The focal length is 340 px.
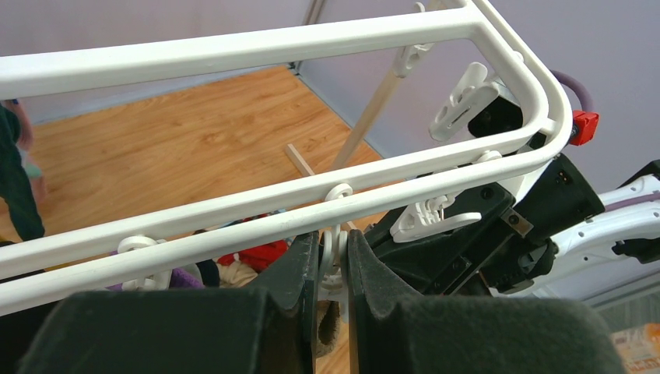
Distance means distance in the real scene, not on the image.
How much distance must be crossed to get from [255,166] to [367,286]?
2.201 feet

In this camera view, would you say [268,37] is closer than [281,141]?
Yes

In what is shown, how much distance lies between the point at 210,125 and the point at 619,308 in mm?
1023

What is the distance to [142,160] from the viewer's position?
2.039 feet

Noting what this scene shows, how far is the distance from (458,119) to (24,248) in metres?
0.231

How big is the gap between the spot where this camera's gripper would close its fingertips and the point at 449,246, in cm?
9.6

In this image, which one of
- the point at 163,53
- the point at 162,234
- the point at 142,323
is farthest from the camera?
the point at 163,53

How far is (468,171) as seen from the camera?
0.133m

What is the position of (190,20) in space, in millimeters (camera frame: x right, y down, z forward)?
(-296, -344, 675)

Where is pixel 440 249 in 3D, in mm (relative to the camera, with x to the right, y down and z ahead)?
(66, 37, 212)

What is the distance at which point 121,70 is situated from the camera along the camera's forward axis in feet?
0.457

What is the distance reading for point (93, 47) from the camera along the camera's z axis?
1.883ft

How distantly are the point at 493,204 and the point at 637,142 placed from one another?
24.50 inches

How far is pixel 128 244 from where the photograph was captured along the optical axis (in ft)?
0.344

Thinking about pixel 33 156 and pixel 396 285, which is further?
pixel 33 156

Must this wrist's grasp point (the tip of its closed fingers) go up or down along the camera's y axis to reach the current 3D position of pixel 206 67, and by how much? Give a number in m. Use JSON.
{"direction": "up", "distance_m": 0.074}

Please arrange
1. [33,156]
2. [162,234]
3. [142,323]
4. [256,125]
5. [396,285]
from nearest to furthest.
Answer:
[142,323], [396,285], [162,234], [33,156], [256,125]

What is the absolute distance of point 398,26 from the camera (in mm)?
177

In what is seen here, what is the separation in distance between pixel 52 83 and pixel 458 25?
0.194 m

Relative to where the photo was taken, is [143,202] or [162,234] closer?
[162,234]

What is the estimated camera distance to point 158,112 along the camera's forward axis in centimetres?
70.2

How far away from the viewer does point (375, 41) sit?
0.177 meters

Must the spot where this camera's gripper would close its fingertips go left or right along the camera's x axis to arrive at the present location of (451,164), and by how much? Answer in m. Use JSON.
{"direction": "right", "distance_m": 0.049}

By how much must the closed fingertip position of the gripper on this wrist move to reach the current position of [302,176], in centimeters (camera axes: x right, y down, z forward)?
(-7.5, -5.0, 61.2)

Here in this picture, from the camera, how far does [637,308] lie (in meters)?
0.744

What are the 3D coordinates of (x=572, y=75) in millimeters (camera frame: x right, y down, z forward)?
(448, -218, 629)
